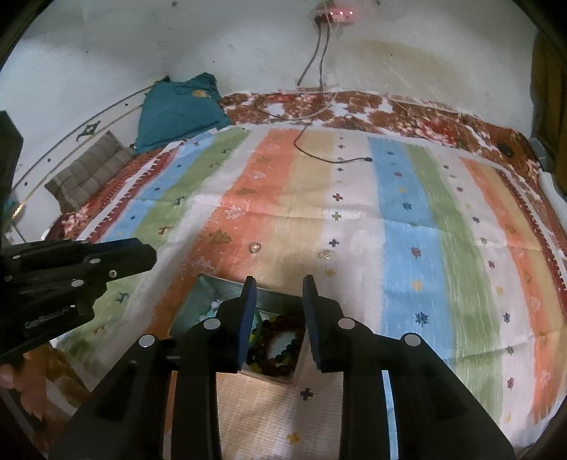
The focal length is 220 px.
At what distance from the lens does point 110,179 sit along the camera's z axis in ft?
1.954

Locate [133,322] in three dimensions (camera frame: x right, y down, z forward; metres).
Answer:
(-0.228, 0.139, 0.254)

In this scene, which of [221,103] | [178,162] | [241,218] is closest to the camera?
[241,218]

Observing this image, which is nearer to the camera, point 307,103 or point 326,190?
point 326,190

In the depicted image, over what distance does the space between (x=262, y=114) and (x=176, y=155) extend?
0.388 metres

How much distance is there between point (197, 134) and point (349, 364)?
0.821m

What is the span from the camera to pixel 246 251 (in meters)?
0.347

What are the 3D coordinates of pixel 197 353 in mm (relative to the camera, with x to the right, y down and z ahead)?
(-30, 43, 63)

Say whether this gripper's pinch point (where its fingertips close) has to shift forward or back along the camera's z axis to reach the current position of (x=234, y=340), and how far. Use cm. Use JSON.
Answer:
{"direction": "back", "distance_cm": 5.6}

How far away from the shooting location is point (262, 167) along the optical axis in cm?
51.4

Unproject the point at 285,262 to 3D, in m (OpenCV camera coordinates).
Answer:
(0.003, 0.047, 0.329)

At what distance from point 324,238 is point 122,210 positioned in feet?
1.691

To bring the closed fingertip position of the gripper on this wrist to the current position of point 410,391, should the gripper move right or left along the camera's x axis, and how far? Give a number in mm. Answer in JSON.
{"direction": "right", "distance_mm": 41}

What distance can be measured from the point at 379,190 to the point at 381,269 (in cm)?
19.9

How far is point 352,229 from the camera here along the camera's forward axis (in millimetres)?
353

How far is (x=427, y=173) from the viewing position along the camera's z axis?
0.465 metres

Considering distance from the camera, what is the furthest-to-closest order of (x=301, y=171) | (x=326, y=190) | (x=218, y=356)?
(x=301, y=171)
(x=326, y=190)
(x=218, y=356)

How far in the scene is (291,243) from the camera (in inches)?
13.88

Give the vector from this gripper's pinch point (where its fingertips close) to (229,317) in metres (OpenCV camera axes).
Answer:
(-0.024, 0.000, -0.043)

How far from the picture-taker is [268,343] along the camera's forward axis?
9.48 inches

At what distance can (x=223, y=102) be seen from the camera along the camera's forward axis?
2.960 ft

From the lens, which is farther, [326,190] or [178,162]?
[178,162]

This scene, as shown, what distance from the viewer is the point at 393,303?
0.259 m

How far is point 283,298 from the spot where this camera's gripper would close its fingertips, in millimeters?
104

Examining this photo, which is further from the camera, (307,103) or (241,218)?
(307,103)

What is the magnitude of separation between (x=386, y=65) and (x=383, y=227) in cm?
83.7

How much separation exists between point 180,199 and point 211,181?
8.5 cm
